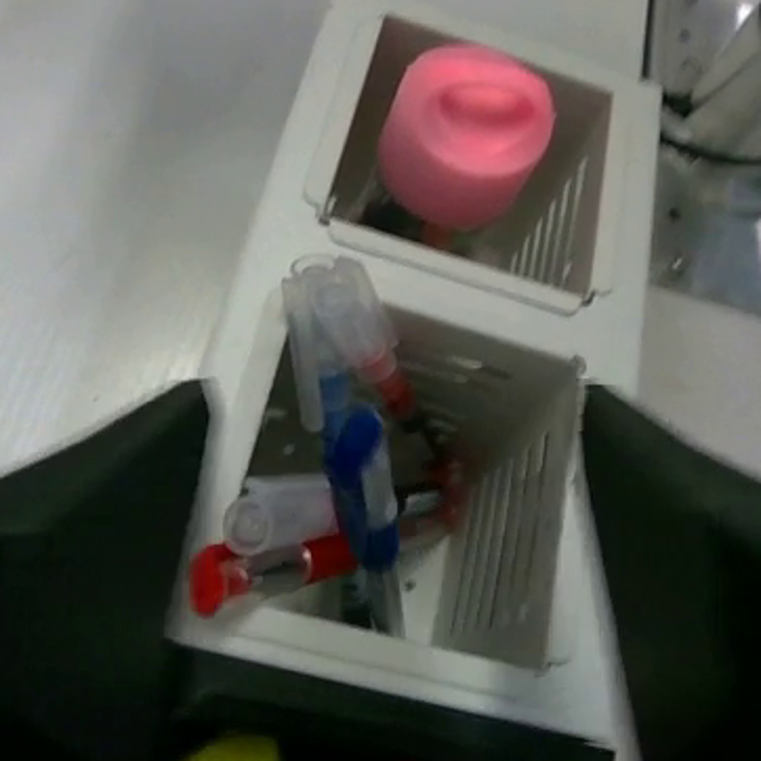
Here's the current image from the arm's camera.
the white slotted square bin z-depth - 23.6 cm
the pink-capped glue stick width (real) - 3.9 cm
